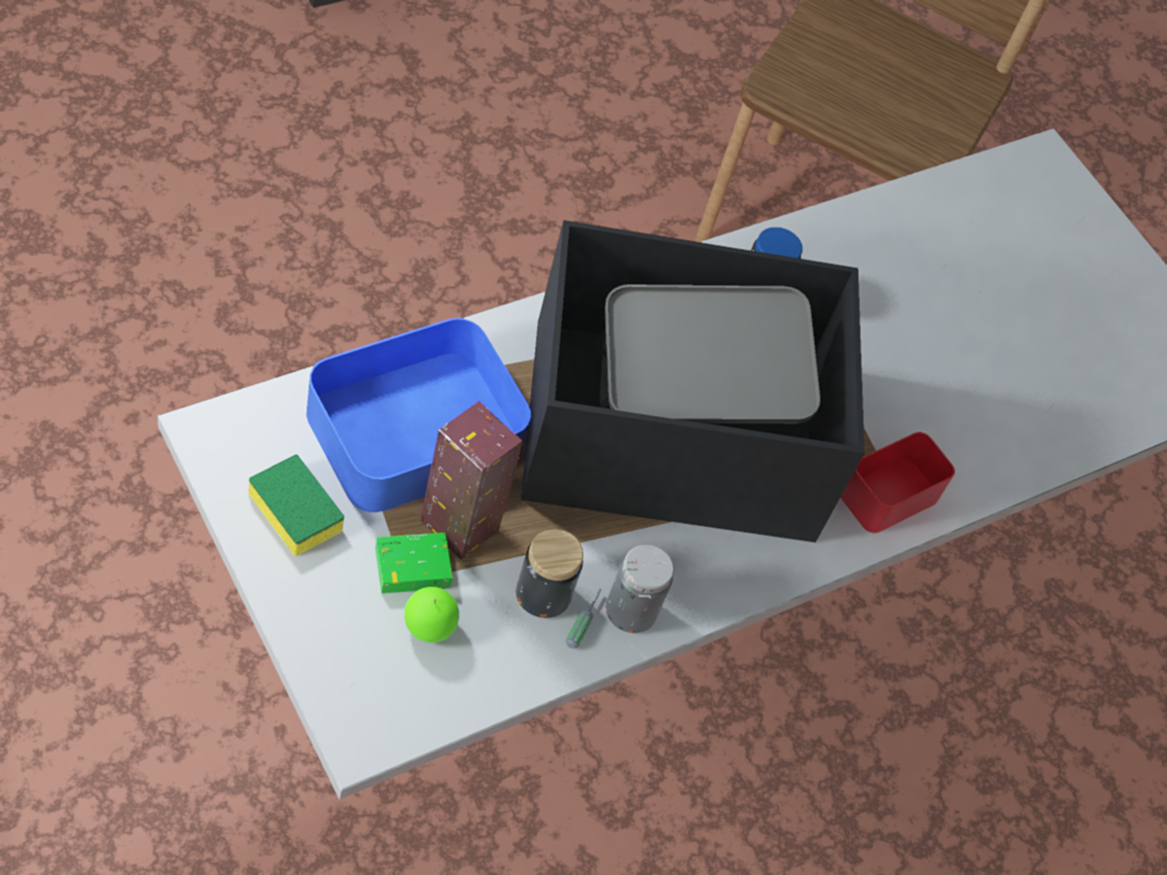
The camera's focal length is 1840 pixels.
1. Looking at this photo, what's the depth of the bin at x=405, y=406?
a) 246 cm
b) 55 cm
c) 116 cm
a
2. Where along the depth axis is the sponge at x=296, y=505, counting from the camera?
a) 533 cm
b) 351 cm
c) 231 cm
c
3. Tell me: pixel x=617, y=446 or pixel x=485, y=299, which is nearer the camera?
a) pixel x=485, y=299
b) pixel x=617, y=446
b
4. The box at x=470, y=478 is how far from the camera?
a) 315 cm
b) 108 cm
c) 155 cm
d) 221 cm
d
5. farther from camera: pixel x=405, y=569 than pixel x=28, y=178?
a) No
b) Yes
a
